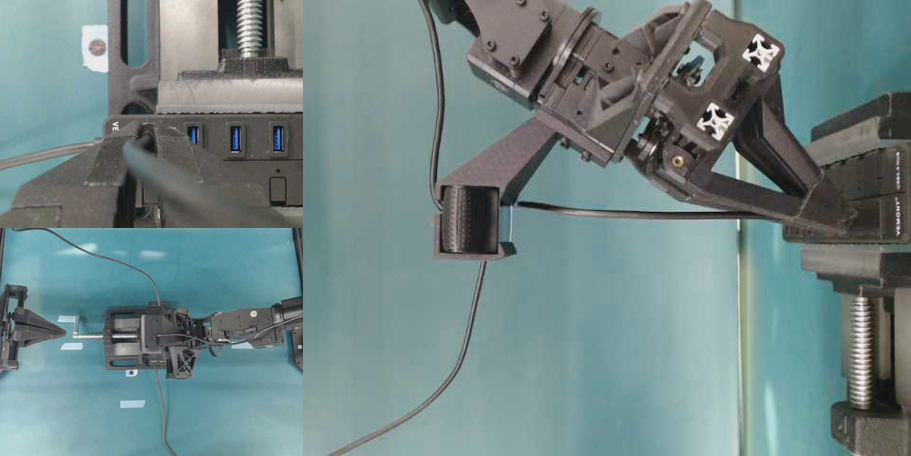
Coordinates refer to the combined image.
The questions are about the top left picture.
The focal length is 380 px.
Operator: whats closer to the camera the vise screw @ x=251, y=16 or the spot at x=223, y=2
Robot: the vise screw @ x=251, y=16
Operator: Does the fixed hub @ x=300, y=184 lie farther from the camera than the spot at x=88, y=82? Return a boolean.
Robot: false
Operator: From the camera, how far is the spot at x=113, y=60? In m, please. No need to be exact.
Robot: 0.23 meters
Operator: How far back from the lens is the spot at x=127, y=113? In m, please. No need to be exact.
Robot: 0.24 meters
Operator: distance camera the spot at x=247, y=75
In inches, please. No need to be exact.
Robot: 8 inches
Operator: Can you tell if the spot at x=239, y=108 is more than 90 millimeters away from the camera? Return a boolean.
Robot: true
